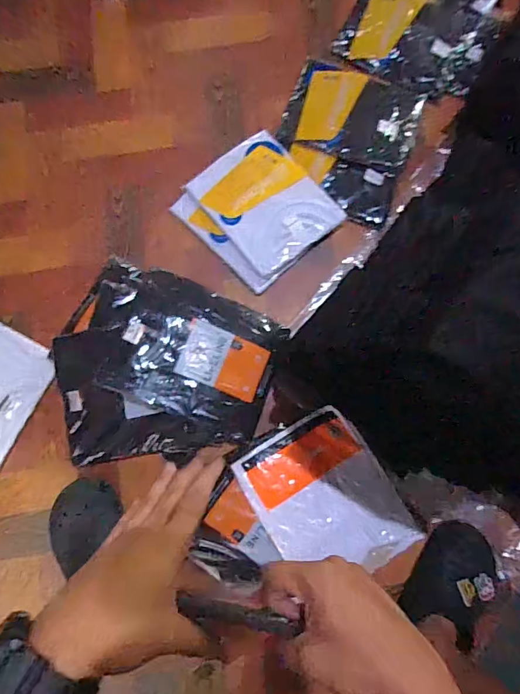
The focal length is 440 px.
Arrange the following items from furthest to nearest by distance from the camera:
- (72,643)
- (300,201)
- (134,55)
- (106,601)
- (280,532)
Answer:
1. (134,55)
2. (300,201)
3. (280,532)
4. (106,601)
5. (72,643)

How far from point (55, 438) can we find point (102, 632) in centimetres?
55.5

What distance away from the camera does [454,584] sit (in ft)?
2.207

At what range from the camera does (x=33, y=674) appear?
0.730ft

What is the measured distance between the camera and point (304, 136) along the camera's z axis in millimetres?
828

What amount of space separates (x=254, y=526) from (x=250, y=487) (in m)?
0.065

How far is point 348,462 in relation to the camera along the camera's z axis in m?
0.721

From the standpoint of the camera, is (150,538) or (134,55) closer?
(150,538)

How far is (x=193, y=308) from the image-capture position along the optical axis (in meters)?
0.722

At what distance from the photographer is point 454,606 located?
2.172ft

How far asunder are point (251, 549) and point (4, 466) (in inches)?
16.89

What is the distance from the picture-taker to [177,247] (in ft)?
2.608

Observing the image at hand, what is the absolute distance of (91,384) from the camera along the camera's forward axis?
0.719 meters

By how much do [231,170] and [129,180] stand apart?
19.5cm

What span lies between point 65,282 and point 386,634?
0.738 m

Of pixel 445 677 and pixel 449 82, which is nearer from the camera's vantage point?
pixel 445 677

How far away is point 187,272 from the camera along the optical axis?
0.785m

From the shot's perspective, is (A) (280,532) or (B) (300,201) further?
(B) (300,201)

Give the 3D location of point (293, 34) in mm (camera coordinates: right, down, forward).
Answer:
(68, -633, 886)

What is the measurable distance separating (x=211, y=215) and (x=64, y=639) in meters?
0.685

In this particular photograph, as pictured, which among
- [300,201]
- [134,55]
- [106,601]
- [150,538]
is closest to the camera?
[106,601]

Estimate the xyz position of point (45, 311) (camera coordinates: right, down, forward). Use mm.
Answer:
(-386, -64, 786)

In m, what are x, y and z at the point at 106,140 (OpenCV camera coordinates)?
(-0.295, -0.397, 0.841)
